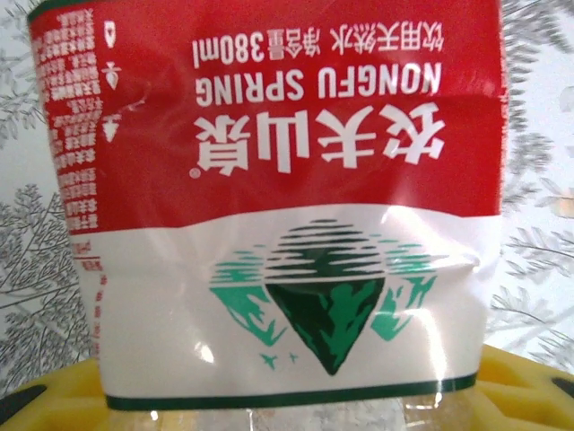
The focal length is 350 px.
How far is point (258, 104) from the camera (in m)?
0.056
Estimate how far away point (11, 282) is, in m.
0.136
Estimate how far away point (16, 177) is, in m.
0.140
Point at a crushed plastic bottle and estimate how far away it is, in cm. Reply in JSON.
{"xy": [287, 180], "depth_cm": 5.7}
